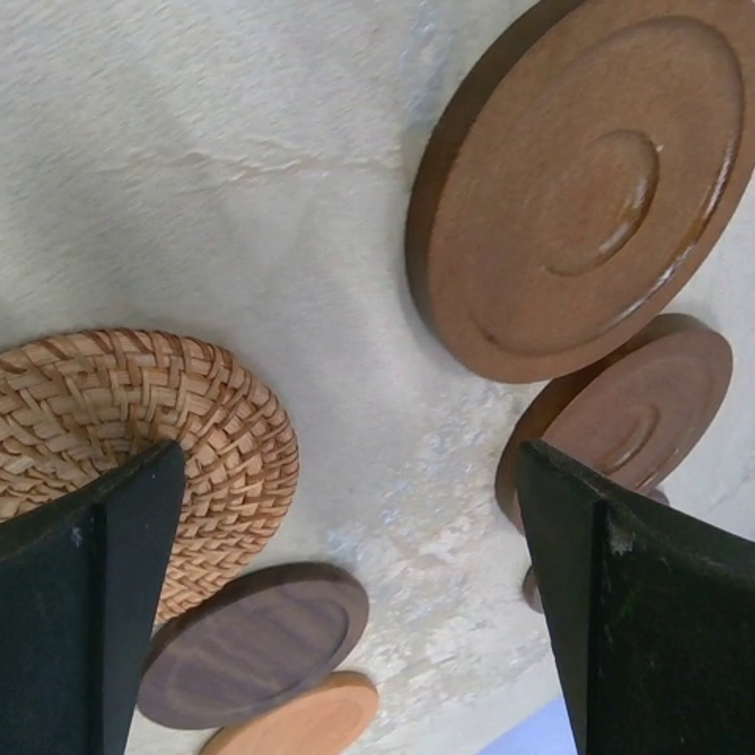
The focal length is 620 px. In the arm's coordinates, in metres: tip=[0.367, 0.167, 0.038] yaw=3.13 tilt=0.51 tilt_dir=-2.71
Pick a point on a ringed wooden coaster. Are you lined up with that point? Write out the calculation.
Ringed wooden coaster: at (628, 416)
Spot straight below the gripper: (307, 392)
Error right in the image ≈ 0.129 m
Error up in the image ≈ -0.055 m
Image right, in the arm's axes = (cos(yaw), sin(yaw)) = (cos(3.13), sin(3.13)) = (-1.000, 0.012)
Image up, in the arm's axes = (-sin(yaw), cos(yaw)) = (-0.012, -1.000)
Move = error right × image right + error up × image up = 0.129 × (-1.000, 0.012) + (-0.055) × (-0.012, -1.000) = (-0.128, 0.057) m
Goal = tip + move = (0.367, 0.167) + (-0.128, 0.057) = (0.239, 0.224) m
Distance to move = √((-0.128)² + 0.057²) = 0.140 m
Lined up (within 0.02 m)? 0.140 ≥ 0.02, so no
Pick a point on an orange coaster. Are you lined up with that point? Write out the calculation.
Orange coaster: at (320, 722)
Spot straight below the gripper: (307, 392)
Error right in the image ≈ -0.006 m (measured parallel to the ground, though from here the point appears right of the landing spot)
Error up in the image ≈ -0.197 m
Image right, in the arm's axes = (cos(yaw), sin(yaw)) = (cos(3.13), sin(3.13)) = (-1.000, 0.012)
Image up, in the arm's axes = (-sin(yaw), cos(yaw)) = (-0.012, -1.000)
Move = error right × image right + error up × image up = -0.006 × (-1.000, 0.012) + (-0.197) × (-0.012, -1.000) = (0.008, 0.197) m
Goal = tip + move = (0.367, 0.167) + (0.008, 0.197) = (0.375, 0.364) m
Distance to move = √(0.008² + 0.197²) = 0.197 m
Lined up (within 0.02 m)? 0.197 ≥ 0.02, so no
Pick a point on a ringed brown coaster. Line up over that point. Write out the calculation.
Ringed brown coaster: at (589, 164)
Spot straight below the gripper: (307, 392)
Error right in the image ≈ 0.075 m
Error up in the image ≈ 0.052 m
Image right, in the arm's axes = (cos(yaw), sin(yaw)) = (cos(3.13), sin(3.13)) = (-1.000, 0.012)
Image up, in the arm's axes = (-sin(yaw), cos(yaw)) = (-0.012, -1.000)
Move = error right × image right + error up × image up = 0.075 × (-1.000, 0.012) + 0.052 × (-0.012, -1.000) = (-0.076, -0.051) m
Goal = tip + move = (0.367, 0.167) + (-0.076, -0.051) = (0.291, 0.116) m
Distance to move = √((-0.076)² + (-0.051)²) = 0.092 m
Lined up already (within 0.02 m)? 0.092 ≥ 0.02, so no
